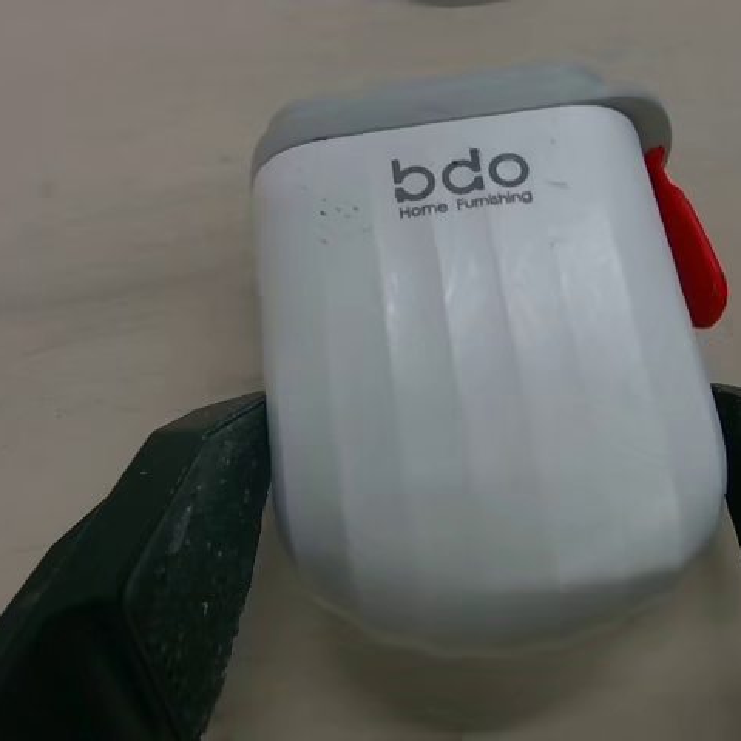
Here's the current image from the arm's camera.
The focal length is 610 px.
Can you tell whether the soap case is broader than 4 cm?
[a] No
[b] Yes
b
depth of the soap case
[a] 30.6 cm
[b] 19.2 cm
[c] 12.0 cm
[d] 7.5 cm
d
